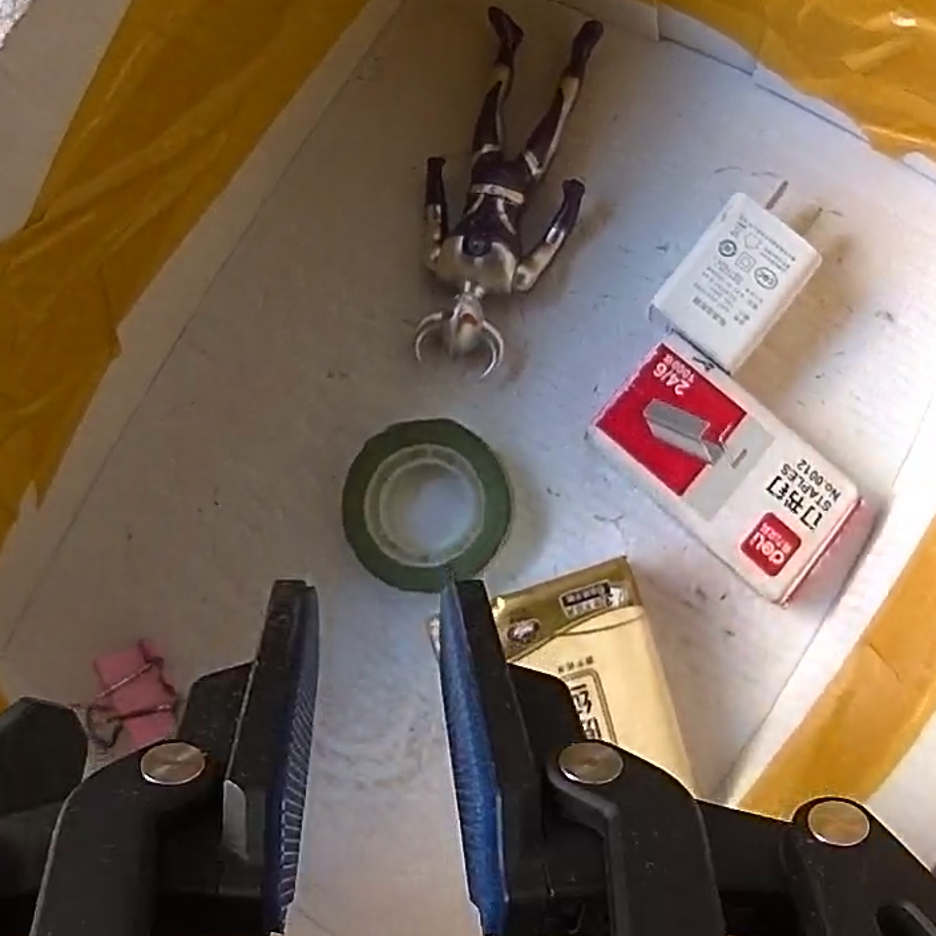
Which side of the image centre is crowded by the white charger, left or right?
right
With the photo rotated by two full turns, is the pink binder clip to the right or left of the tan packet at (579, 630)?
left
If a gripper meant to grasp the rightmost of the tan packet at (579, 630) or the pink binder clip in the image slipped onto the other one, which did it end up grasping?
the pink binder clip
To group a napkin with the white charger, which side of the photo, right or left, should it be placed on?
right
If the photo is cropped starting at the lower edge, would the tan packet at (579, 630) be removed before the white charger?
yes
